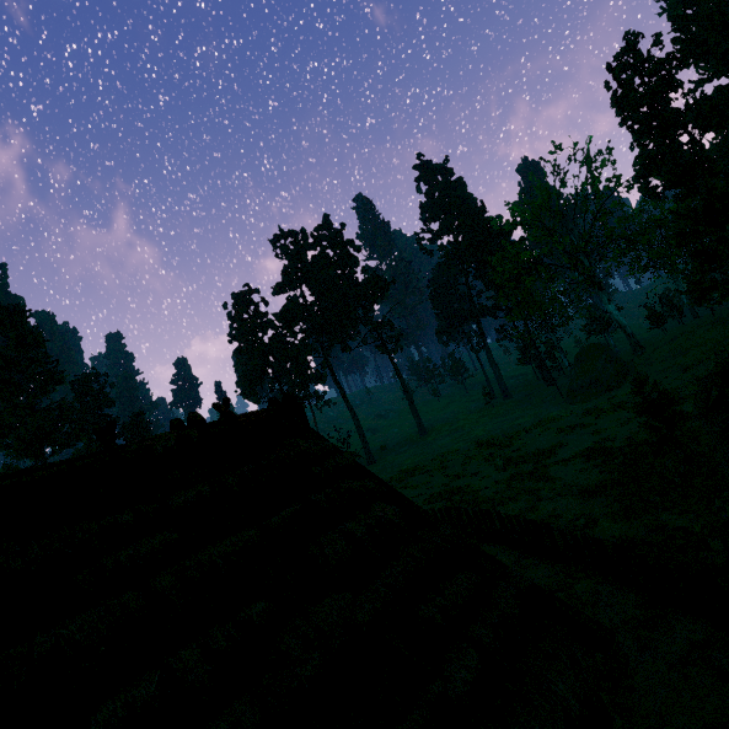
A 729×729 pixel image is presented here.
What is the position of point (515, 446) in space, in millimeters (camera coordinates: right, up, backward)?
(11789, -6377, -30294)

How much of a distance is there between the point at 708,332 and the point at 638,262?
24663 millimetres

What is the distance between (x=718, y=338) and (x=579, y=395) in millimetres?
11604

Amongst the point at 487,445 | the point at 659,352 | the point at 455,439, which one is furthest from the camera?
the point at 455,439

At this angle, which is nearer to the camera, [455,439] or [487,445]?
[487,445]

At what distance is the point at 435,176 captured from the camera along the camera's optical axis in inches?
2721

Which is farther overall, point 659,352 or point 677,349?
point 659,352

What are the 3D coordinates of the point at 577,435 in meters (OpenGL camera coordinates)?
(14.57, -4.87, -26.62)

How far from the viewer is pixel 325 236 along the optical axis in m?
62.8

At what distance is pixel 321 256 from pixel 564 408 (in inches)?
1623

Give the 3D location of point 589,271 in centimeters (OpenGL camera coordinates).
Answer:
(2273, 936, -3905)

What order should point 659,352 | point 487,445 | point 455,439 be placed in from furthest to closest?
point 455,439 > point 659,352 > point 487,445

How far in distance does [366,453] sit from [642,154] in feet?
140

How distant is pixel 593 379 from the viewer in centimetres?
3829

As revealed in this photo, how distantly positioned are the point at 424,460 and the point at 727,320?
28.7 m

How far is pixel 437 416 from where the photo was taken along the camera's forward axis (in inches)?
2722

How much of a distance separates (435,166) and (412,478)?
5315 centimetres

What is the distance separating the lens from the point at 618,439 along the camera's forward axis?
70.3 feet

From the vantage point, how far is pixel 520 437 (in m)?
32.4

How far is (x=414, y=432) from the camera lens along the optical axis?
62.1 m

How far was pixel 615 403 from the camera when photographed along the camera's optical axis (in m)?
31.5

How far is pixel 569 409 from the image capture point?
120ft
